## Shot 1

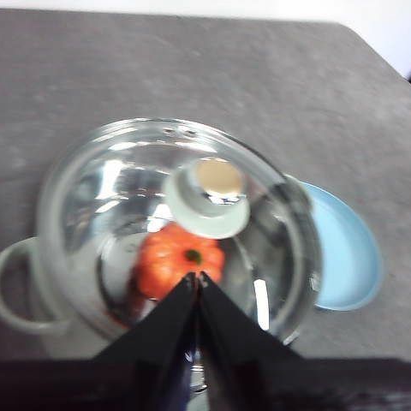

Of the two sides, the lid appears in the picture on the left.
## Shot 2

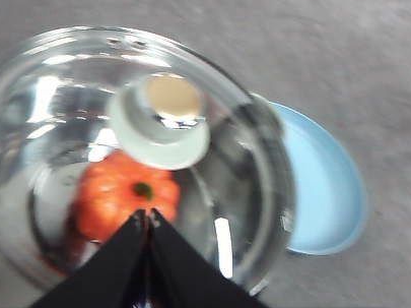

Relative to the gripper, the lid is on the left.
